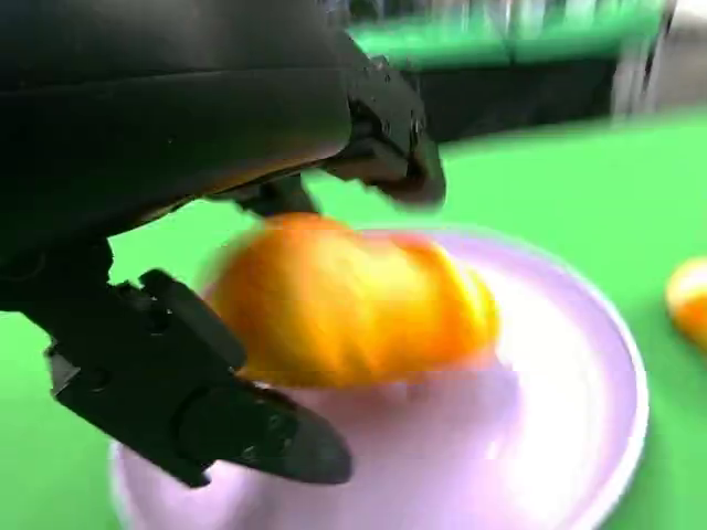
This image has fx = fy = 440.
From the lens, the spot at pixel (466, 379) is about 196 mm away.
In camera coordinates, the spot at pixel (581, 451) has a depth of 155 mm.
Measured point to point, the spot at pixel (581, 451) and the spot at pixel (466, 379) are 54 mm apart.
